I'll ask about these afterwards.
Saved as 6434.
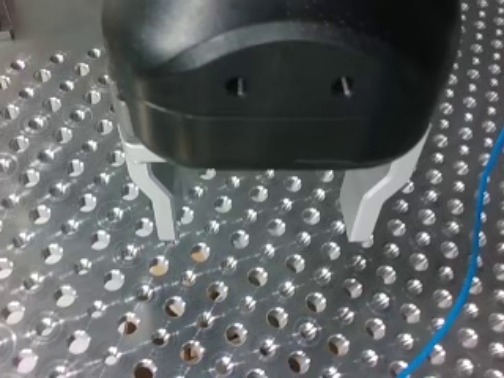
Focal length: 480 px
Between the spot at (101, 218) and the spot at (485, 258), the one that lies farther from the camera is the spot at (485, 258).
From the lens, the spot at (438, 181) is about 27.3 cm away.
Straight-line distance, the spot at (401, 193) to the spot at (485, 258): 5.3 cm.
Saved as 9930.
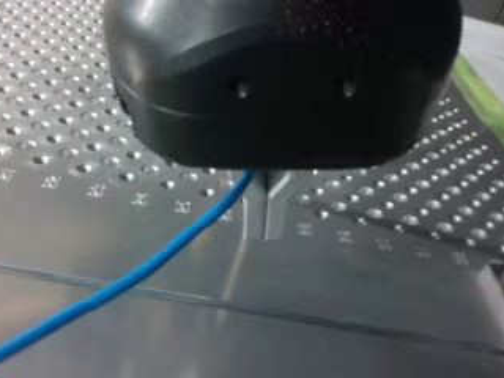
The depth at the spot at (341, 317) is 19.1 cm.
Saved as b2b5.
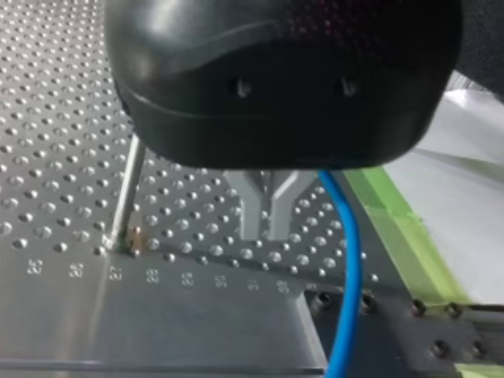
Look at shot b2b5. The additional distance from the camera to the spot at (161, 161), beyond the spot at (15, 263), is 10.9 cm.
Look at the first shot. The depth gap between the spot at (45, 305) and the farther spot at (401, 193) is 7.2 cm.
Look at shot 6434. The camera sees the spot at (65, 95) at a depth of 24.5 cm.
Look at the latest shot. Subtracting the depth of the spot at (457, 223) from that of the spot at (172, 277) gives -16.4 cm.
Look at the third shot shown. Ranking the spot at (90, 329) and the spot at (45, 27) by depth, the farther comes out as the spot at (45, 27).
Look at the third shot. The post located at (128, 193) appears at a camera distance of 24.8 cm.
